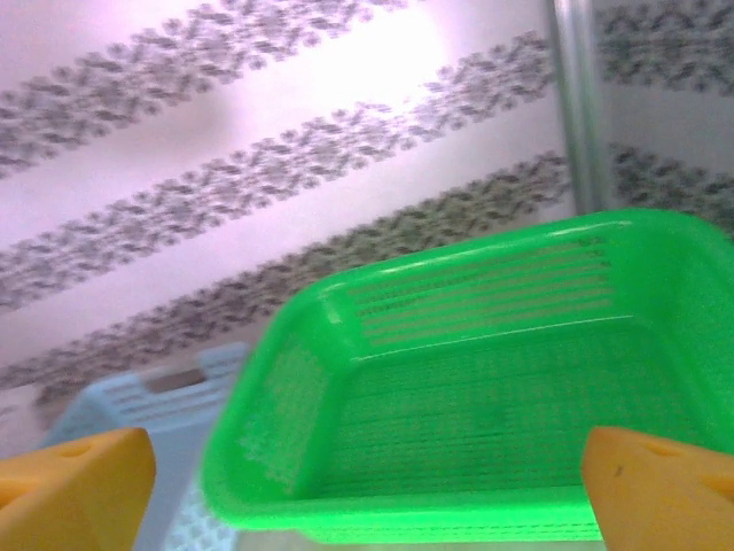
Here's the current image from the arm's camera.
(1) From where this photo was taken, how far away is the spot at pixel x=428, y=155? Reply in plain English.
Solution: The range from the camera to the spot at pixel x=428, y=155 is 20.4 inches.
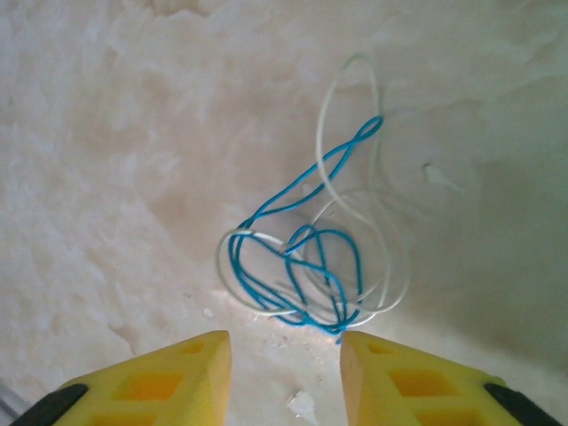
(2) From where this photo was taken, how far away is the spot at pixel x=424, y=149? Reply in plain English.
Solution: The range from the camera to the spot at pixel x=424, y=149 is 5.3 inches.
